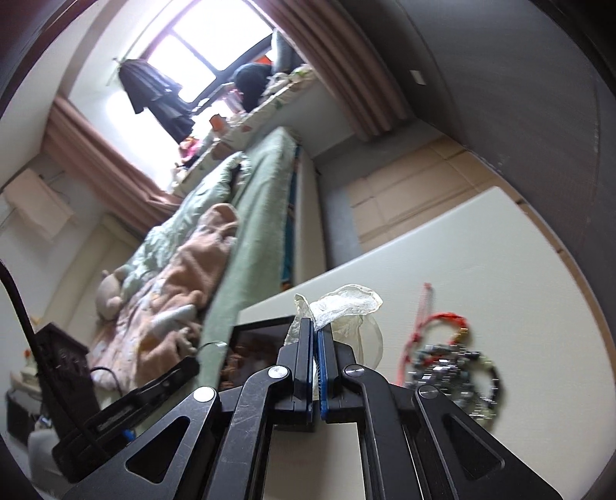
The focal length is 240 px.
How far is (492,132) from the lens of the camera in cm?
56.6

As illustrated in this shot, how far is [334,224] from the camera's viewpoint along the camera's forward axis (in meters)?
1.177

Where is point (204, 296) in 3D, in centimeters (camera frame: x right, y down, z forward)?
(-23.9, 7.0, 48.9)

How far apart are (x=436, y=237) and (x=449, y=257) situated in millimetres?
34

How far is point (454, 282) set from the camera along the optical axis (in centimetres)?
20.4

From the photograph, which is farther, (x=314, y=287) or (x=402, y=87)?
(x=402, y=87)

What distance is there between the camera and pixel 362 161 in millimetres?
1373

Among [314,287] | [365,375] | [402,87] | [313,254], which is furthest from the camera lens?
[402,87]

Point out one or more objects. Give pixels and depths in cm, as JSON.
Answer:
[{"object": "cream table", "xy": [481, 245], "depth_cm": 20.1}]

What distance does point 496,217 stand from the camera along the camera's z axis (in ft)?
0.662

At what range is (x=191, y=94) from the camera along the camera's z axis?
186.6cm

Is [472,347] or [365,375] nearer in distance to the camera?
[365,375]

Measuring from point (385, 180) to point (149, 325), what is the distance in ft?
3.835

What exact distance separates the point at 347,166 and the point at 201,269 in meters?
1.238

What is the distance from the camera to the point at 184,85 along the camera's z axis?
69.61 inches

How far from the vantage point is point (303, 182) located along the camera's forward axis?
111.8 centimetres

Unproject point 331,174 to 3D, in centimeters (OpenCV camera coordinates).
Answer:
(13.4, -60.6, 151.3)

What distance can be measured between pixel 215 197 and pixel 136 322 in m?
0.514
